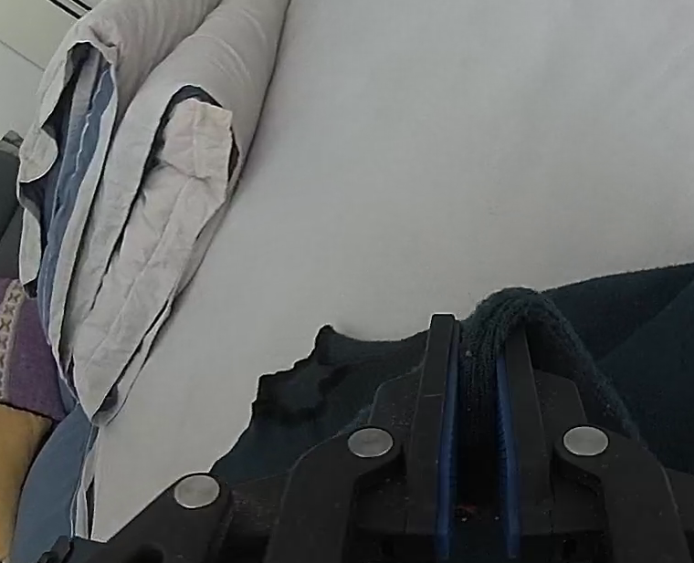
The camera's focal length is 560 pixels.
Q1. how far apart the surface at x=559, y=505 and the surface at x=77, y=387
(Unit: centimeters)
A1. 104.1 centimeters.

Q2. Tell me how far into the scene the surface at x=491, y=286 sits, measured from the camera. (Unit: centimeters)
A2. 26.4 centimeters.

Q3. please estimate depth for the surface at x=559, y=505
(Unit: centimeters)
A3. 7.2 centimeters.

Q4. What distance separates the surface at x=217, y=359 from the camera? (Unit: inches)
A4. 22.1 inches.

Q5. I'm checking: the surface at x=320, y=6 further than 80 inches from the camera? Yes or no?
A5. No.

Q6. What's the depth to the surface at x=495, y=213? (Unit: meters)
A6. 0.279 meters.

